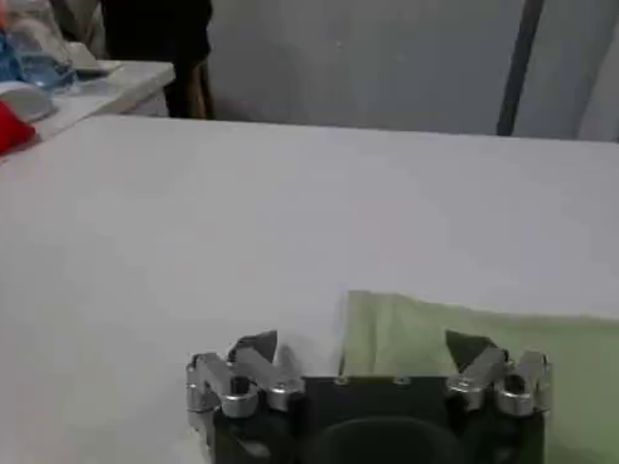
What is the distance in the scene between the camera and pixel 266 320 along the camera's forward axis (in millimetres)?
247

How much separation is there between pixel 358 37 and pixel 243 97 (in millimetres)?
532

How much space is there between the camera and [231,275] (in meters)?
0.28

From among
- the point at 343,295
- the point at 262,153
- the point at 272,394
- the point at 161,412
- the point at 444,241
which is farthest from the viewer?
the point at 262,153

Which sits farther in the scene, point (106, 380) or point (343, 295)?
point (343, 295)

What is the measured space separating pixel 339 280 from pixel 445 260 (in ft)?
0.26

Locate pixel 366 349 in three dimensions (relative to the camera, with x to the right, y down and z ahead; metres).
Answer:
(0.031, 0.064, 0.224)

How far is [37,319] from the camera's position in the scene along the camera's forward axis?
25.4 centimetres

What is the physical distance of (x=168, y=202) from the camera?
0.36 m

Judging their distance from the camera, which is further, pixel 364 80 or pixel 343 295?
pixel 364 80

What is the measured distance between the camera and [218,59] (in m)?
1.71

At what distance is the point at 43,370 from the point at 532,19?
5.709 feet

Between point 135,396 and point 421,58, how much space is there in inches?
64.36

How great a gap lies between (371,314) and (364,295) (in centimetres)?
1.7

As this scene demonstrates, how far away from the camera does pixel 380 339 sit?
0.23 metres

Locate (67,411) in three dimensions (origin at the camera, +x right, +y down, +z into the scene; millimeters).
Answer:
(-114, 85, 203)

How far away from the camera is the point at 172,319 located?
251 mm

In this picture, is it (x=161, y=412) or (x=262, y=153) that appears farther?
(x=262, y=153)

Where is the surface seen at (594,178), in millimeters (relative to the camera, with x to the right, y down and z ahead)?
(277, -52, 384)

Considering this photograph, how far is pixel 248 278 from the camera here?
279 mm

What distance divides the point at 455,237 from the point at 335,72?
1.49 metres

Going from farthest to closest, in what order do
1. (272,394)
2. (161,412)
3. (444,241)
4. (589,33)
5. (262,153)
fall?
(589,33)
(262,153)
(444,241)
(161,412)
(272,394)

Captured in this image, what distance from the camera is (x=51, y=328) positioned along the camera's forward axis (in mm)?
248
